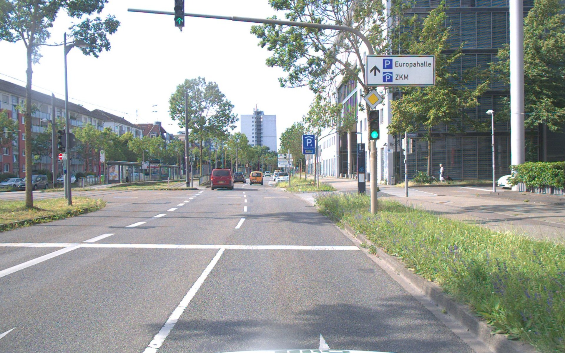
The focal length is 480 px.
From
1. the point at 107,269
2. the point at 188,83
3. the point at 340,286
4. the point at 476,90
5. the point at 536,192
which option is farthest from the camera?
the point at 188,83

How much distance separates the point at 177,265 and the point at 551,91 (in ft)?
119

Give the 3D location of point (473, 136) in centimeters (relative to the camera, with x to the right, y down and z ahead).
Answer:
(1638, -311, 4177)

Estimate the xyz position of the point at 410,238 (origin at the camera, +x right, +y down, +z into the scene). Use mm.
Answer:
(2289, 1140, 8776)

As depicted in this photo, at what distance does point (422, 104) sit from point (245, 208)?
21.2 metres

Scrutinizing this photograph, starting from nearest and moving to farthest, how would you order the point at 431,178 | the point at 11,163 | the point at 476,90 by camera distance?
the point at 476,90, the point at 431,178, the point at 11,163

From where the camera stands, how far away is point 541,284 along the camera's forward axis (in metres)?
4.52

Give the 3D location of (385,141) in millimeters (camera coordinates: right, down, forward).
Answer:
(8806, -2790, 42622)

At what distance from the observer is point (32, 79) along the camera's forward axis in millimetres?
16429

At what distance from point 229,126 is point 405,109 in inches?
906

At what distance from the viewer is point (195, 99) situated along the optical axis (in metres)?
51.6

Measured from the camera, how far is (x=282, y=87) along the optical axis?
678 inches

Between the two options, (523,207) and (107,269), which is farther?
(523,207)

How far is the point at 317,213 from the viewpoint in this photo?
716 inches

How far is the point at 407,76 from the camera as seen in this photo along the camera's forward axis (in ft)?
44.7

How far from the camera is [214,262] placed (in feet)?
26.9

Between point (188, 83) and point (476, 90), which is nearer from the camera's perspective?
point (476, 90)

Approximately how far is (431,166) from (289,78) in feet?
92.8

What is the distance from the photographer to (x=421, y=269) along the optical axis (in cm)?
675

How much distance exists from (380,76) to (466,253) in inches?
298

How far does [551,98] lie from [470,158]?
8.19 meters

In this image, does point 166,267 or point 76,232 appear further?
point 76,232

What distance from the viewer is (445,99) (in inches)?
1359
